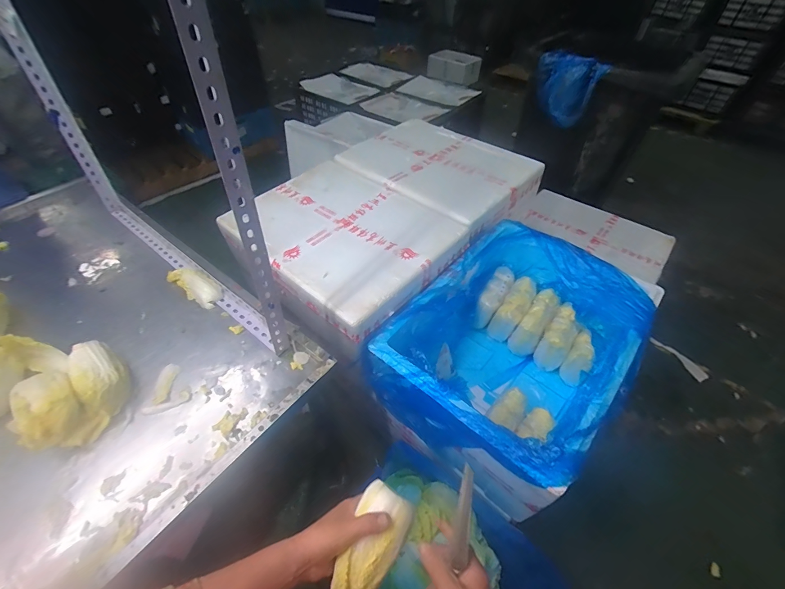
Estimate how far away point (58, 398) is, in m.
0.555
